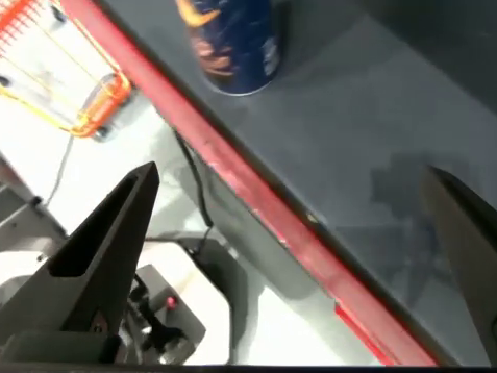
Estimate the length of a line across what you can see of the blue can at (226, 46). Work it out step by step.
Physical span ~ 5.7 cm
Edges: (192, 46), (276, 46)
Span in pixels = 276 - 192 = 84 px
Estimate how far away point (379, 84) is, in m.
0.264
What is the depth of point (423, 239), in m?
0.241
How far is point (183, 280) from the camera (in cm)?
107.1
